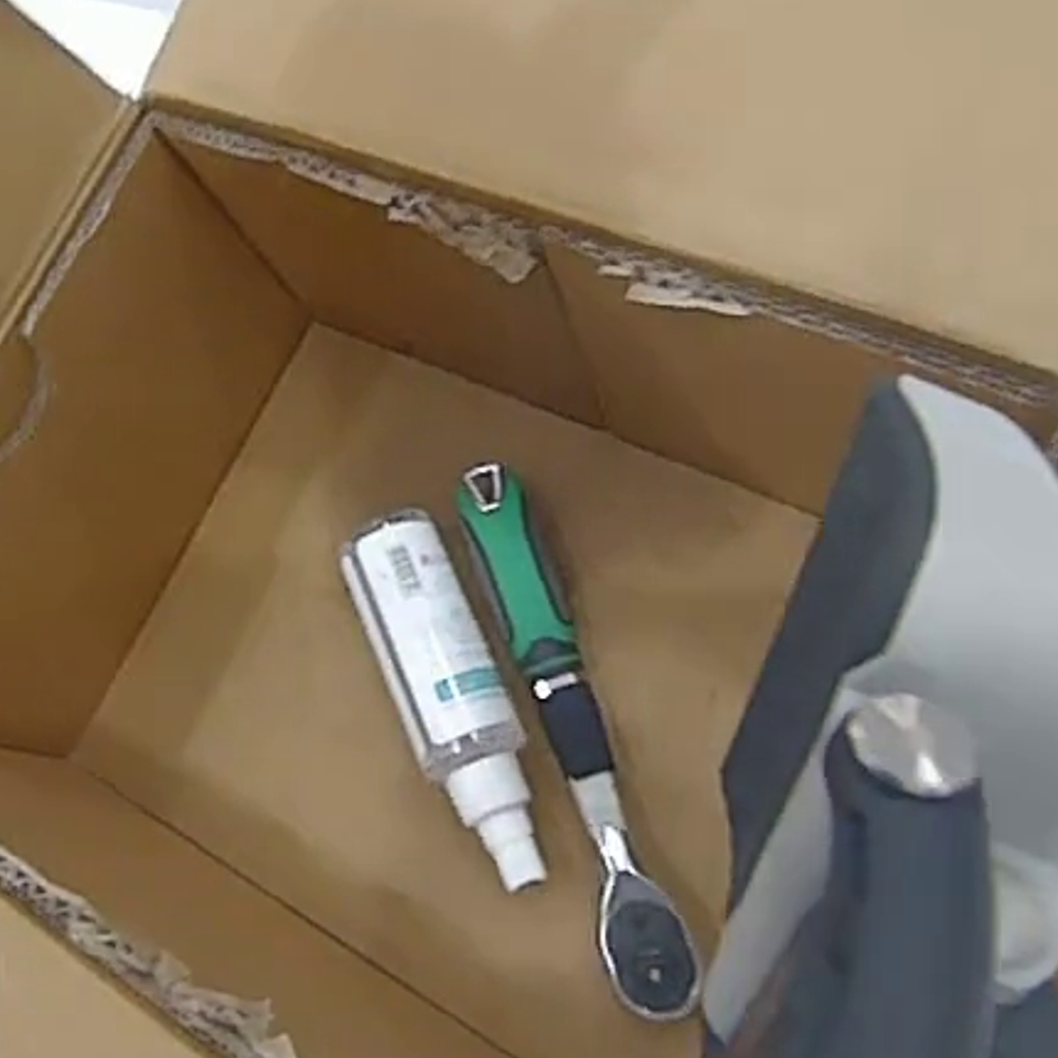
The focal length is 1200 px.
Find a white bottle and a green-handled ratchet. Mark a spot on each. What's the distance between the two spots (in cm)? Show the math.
White bottle: pixel (446, 685), depth ≈ 41.3 cm
Green-handled ratchet: pixel (643, 938), depth ≈ 38.6 cm
Offset across the image ≈ 9.8 cm
Depth offset = 41.3 - 38.6 = 2.7 cm
Straight-line distance = √(offset across the image² + depth offset²) = √(9.8² + 2.7²) = 10.2 cm
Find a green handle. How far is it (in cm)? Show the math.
Pixel: (522, 586)
Edge pixels: (477, 466), (557, 672)
Size in the image = √((557 - 477)² + (672 - 466)²) = 221 px
Physical size ≈ 8.0 cm
Distance from the camera = focal length × physical size / size in the image = 1200 × 8.0 / 221 = 43.4 cm
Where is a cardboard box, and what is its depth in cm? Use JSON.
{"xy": [589, 153], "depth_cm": 32.3}
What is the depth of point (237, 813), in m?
0.461
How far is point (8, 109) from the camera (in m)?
0.364
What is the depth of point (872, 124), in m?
0.296
